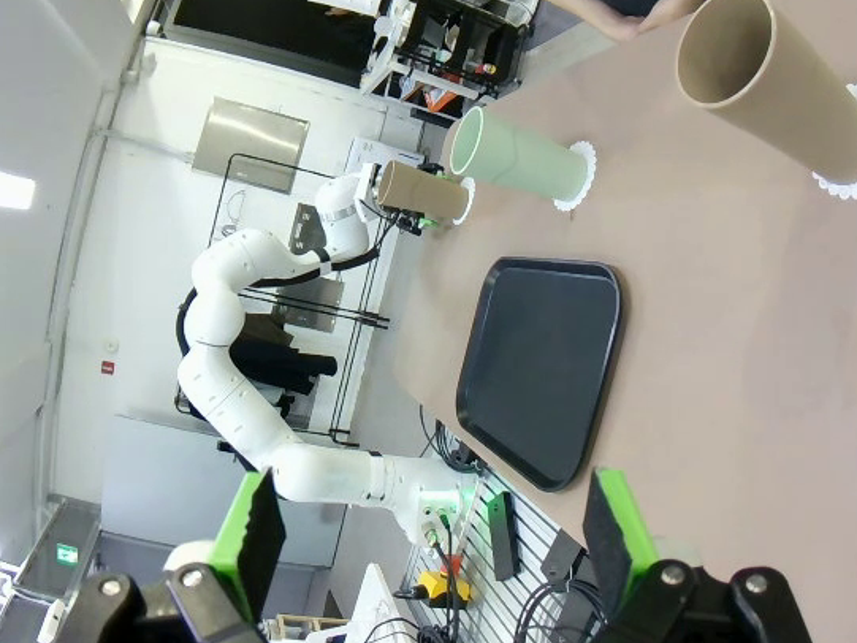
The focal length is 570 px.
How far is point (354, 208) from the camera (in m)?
1.230
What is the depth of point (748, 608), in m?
0.078
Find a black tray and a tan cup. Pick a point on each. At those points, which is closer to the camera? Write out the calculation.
Black tray: at (531, 391), depth ≈ 70.3 cm
Tan cup: at (759, 76), depth ≈ 24.6 cm
Depths: 24.6 < 70.3
Closer: tan cup
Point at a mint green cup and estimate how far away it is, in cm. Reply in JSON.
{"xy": [510, 155], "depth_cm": 64.9}
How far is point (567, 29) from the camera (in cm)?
257.6
